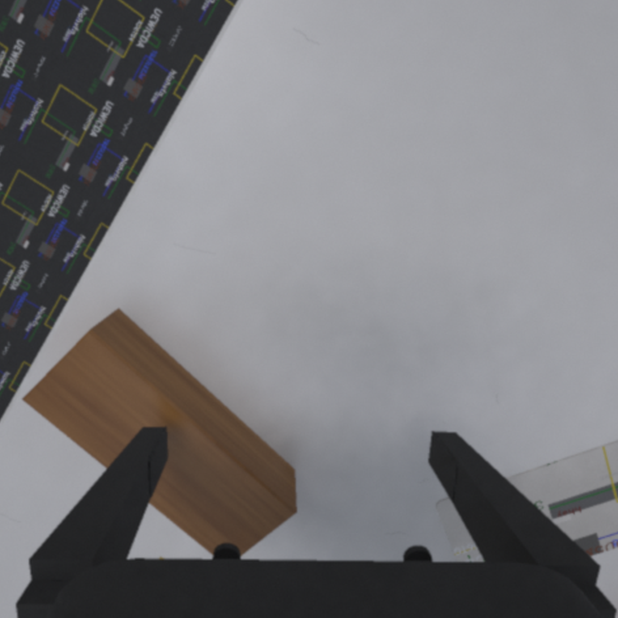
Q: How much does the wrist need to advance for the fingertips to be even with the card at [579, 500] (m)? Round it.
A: About 0.03 m
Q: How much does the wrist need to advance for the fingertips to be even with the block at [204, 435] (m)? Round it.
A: About 0.01 m
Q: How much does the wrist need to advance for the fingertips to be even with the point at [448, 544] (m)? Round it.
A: About 0.04 m
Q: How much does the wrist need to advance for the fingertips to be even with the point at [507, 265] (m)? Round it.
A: About 0.03 m
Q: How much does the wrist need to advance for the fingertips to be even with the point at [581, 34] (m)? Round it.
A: About 0.03 m
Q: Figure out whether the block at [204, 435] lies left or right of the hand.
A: Left
